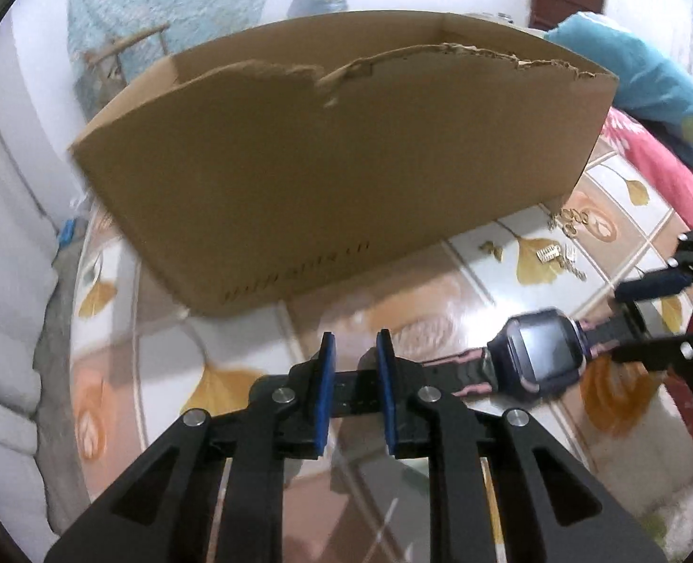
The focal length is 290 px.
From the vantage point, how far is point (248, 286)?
0.417 ft

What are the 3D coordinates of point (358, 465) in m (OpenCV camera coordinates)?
(0.004, 0.076, 0.102)

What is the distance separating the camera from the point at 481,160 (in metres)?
0.11

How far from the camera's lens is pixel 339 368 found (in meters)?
0.13

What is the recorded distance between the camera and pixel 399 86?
7.3 cm

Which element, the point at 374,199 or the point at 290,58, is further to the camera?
the point at 290,58

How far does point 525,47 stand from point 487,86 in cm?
17.1

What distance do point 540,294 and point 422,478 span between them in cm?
11.7

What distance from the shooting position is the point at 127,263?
17.6 centimetres

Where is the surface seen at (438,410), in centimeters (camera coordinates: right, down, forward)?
(2.5, 3.6, 7.2)

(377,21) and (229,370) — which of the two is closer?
(229,370)

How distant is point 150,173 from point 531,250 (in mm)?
198

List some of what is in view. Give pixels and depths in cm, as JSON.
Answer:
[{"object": "watch", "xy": [539, 347], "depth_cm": 10.3}, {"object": "open cardboard box", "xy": [335, 167], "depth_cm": 9.3}]

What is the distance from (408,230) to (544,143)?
0.306ft

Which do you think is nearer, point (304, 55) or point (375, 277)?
point (375, 277)

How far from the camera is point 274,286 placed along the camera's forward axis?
0.445ft

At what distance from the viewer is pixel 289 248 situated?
0.12 meters

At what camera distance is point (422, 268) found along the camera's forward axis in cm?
15.6
